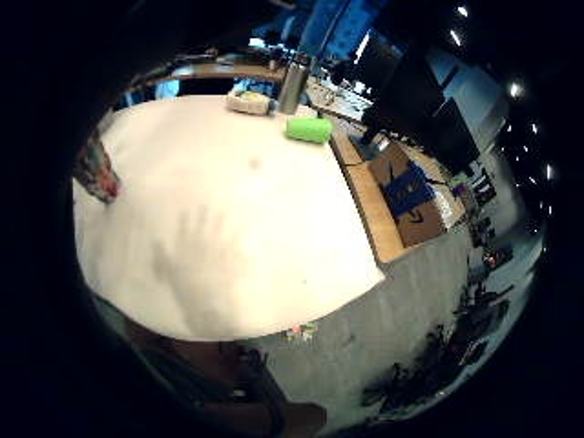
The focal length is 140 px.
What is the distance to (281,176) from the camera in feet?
1.09

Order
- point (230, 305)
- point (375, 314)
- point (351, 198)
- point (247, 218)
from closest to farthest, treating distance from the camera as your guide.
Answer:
point (230, 305)
point (247, 218)
point (351, 198)
point (375, 314)

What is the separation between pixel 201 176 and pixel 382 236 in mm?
503

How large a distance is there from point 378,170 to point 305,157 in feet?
0.96

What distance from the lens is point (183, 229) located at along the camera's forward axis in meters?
0.21

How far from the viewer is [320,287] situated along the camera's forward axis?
237mm

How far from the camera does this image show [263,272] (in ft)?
0.73

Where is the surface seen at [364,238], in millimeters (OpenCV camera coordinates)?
(169, 94, 317)

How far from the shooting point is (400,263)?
1186 mm

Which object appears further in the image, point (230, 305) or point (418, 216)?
point (418, 216)

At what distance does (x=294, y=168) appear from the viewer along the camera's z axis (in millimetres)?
355

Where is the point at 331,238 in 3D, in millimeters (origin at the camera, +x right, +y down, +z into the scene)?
(78, 83, 293)

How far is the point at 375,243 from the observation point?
0.35 m

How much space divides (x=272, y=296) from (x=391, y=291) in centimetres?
144.7

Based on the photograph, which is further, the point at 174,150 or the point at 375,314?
the point at 375,314

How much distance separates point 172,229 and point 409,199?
0.61 metres

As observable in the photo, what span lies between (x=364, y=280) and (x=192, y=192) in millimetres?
409

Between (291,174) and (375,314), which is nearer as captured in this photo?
(291,174)

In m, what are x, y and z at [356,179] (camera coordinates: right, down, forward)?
(0.211, -0.068, 0.455)

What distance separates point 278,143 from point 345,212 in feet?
0.87

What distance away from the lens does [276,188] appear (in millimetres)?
311

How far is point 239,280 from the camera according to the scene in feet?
0.67

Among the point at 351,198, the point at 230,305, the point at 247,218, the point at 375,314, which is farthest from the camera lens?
the point at 375,314
